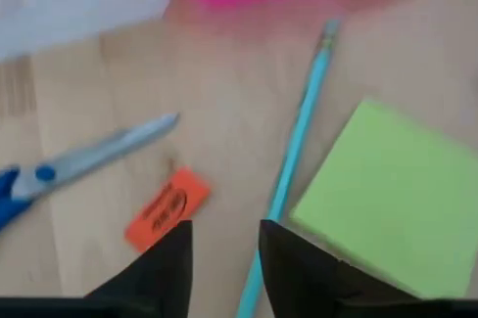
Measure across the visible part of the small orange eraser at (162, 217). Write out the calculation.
Physical span: about 5.0 cm
Endpoints: (135, 250), (199, 175)
Span in pixels = sqrt((199 - 135)^2 + (250 - 175)^2) = 99 px
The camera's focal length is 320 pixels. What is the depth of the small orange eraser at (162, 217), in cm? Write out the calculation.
Depth = focal length * physical span / span in pixels = 320 * 5.0 / 99 = 16.2 cm
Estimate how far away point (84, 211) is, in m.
0.17
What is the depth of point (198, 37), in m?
0.18
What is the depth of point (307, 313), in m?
0.07
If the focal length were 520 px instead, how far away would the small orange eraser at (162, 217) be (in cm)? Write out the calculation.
Depth = focal length * physical span / span in pixels = 520 * 5.0 / 99 = 26.3 cm
